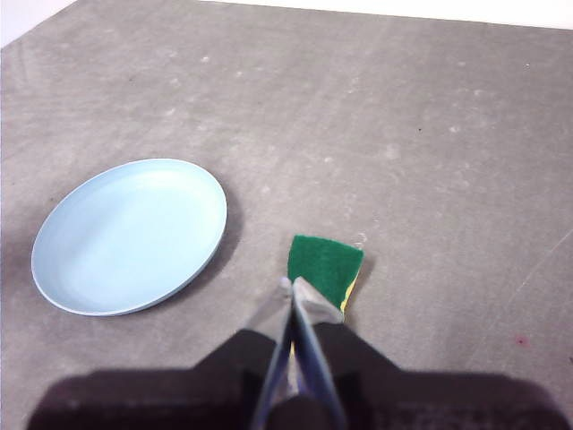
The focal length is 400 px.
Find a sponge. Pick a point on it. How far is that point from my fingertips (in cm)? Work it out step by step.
Where the fingertips would meet: pixel (293, 291), depth ≈ 13.4 cm
Sponge: pixel (325, 265), depth ≈ 35.1 cm
Forward = object depth - fingertip depth = 35.1 - 13.4 = 21.7 cm
Right of the fingertips ≈ 2.8 cm
Down from the fingertips ≈ 1.9 cm
Straight-line distance = sqrt(forward^2 + right^2 + down^2) = sqrt(21.7^2 + 2.8^2 + 1.9^2) = 22.0 cm
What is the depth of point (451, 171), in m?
0.45
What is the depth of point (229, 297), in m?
0.38
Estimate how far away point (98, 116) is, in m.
0.59
